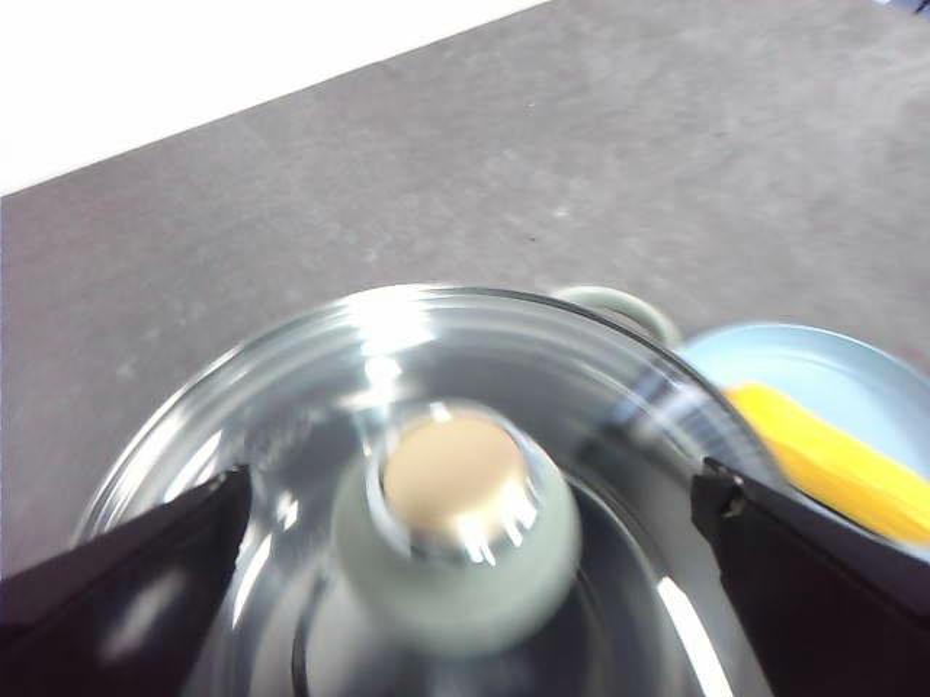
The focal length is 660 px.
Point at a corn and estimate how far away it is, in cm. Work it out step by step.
Position in the image: (831, 465)
Endpoints: (810, 495), (847, 433)
Apparent size = √((847 − 810)² + (495 − 433)²) = 72 px
Physical size ≈ 4.1 cm
Depth = focal length × physical size / apparent size = 660 × 4.1 / 72 = 37.6 cm
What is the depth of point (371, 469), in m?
0.18
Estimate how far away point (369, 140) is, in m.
0.59
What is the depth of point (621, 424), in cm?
28.1
